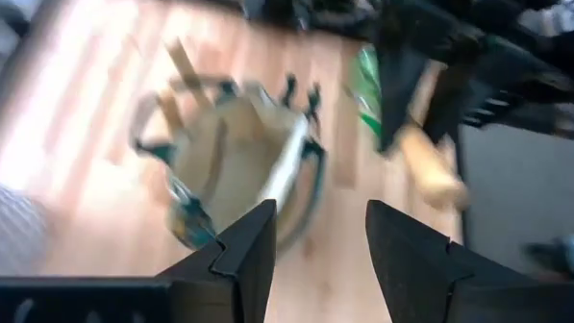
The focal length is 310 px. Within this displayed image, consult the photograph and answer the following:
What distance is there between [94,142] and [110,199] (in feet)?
0.296

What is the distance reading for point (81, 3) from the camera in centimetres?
53.5

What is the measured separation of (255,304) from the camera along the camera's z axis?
74mm

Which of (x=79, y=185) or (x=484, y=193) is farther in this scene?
(x=484, y=193)

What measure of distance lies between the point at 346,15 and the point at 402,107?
1.581 ft

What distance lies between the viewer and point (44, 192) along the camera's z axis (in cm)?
42.0

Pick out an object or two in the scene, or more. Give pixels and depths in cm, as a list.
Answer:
- bag (229,172): 47.4 cm

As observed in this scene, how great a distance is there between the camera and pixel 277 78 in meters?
0.549

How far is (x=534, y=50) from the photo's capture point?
0.549 ft

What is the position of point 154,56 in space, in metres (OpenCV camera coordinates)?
(-0.220, -0.175, 0.523)

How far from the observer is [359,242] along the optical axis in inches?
18.52

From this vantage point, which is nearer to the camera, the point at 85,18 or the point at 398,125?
the point at 398,125

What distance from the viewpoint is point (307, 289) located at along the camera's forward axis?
1.425 feet

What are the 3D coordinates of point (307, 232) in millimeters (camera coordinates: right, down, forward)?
(30, 105, 463)

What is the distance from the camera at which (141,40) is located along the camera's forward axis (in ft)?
1.737

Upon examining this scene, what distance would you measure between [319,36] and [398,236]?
1.911 feet

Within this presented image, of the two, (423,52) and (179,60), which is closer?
(423,52)

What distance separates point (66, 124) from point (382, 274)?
51.3cm
